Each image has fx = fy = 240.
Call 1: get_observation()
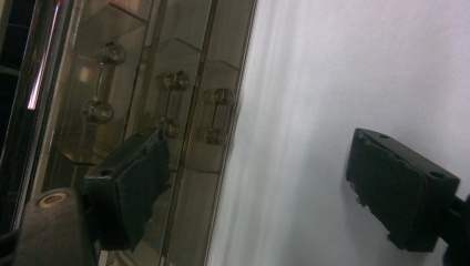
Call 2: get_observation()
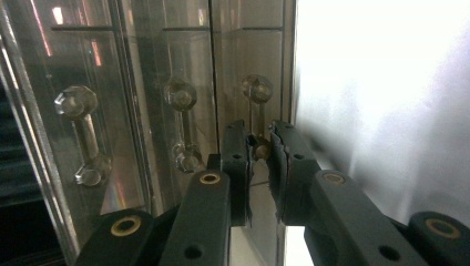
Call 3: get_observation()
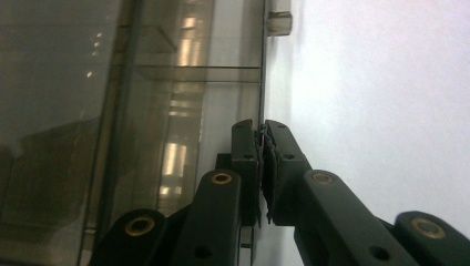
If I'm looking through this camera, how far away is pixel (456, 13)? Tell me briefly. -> Pixel (456, 13) sits about 4.5 inches away.
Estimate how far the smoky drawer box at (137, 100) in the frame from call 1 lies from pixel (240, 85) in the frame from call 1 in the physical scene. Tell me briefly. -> They're about 2.8 inches apart.
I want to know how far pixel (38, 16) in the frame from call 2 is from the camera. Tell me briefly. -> 2.8 inches or so.
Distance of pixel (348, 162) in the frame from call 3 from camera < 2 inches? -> nope
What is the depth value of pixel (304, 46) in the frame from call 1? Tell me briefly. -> 5.3 inches or so.
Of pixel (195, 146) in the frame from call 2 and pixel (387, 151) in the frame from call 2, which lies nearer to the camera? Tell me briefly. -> Pixel (387, 151) in the frame from call 2 is the nearer one.
